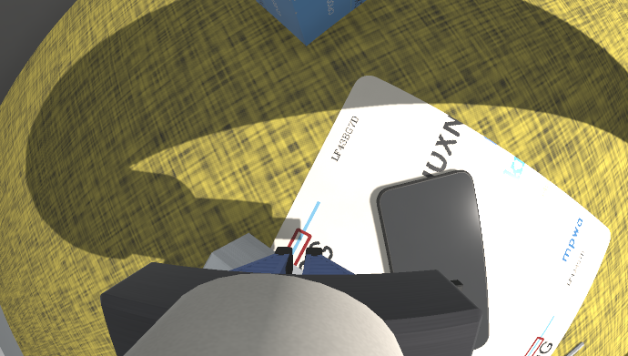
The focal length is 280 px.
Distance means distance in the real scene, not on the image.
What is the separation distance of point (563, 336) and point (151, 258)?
0.409 metres

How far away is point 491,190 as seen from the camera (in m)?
0.188

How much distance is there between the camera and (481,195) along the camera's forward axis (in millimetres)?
189

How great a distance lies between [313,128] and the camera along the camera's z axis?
0.204 metres

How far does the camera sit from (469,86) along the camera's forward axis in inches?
7.48

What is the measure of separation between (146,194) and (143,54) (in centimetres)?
13.5

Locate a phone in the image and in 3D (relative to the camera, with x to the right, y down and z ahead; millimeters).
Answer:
[438,233], at (87, 40, 185)

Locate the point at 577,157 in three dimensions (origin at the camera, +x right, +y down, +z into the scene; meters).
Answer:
(0.236, -0.016, 0.177)

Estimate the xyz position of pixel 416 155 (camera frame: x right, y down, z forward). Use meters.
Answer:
(0.074, -0.016, 0.195)

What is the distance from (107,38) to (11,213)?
320 mm

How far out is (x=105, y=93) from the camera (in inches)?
9.01

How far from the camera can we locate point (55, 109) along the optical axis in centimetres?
24.1

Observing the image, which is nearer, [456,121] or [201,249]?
[456,121]

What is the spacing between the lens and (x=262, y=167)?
0.682ft

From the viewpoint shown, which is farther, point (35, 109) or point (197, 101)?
point (35, 109)

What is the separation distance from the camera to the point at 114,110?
22.7 cm

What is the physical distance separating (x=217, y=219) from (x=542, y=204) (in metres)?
0.267
